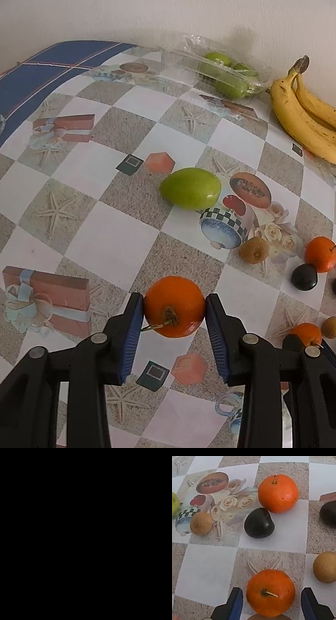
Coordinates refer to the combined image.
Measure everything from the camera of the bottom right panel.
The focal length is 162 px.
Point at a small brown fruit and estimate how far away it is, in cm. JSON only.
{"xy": [201, 523], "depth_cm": 15.8}
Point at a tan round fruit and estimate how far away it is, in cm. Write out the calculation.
Location: (328, 567)
Edges: (321, 582), (334, 552)
Span in pixels = √((334 - 321)² + (582 - 552)²) = 33 px
True span ≈ 2.5 cm
Depth = focal length × true span / span in pixels = 162 × 2.5 / 33 = 12.3 cm
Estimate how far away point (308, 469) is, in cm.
18.1
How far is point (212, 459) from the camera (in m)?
0.227
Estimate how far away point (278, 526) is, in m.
0.161
